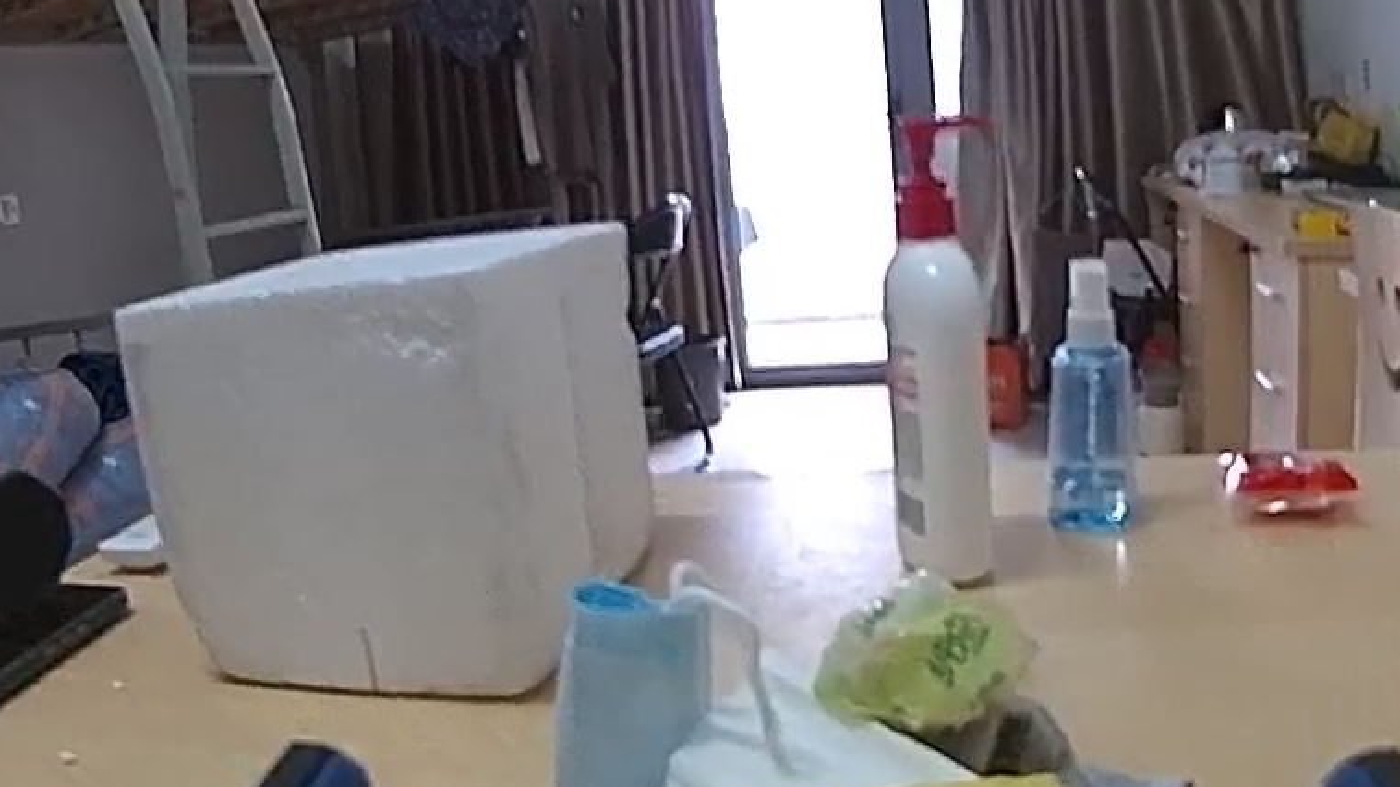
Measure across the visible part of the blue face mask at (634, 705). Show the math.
Physical size ≈ 4.1 cm
Edges: (555, 702), (706, 708)
Size in pixels = √((706 - 555)² + (708 - 702)²) = 151 px
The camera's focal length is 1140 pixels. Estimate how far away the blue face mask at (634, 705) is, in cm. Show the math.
Distance = focal length · physical size / size in pixels = 1140 · 4.1 / 151 = 31.0 cm
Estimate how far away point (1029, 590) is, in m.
0.479
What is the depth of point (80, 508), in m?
1.484
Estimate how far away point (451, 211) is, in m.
3.946
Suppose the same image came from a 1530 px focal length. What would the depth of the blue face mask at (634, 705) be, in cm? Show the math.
Distance = focal length · physical size / size in pixels = 1530 · 4.1 / 151 = 41.5 cm
